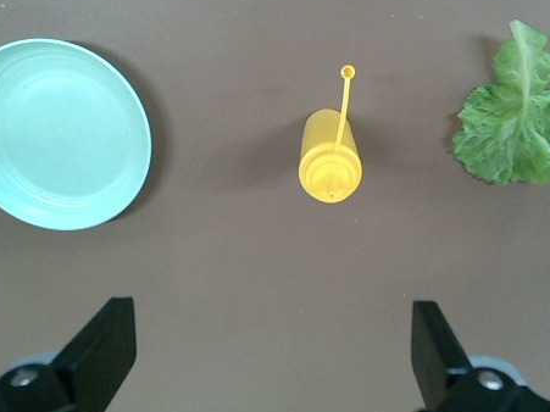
What is the lateral distance, with direction, from the gripper tips to the mint-green plate @ column 53, row 134?
Something like 25.4 cm left.

How far are the pincers' tips from the yellow squeeze bottle @ column 328, row 171?
Something like 18.5 cm.

What left-right and up-down translation of the end effector aligns it with the leaf @ column 514, row 118, leaving depth alone?
Adjust 21.6 cm right and 4.5 cm up.

Camera frame question: should the TCP go up or down to point at the mint-green plate @ column 53, row 134?
Nudge it up.

what's the forward distance to the mint-green plate @ column 53, row 134 from the fingertips along the tool axis
Still 33.4 cm.

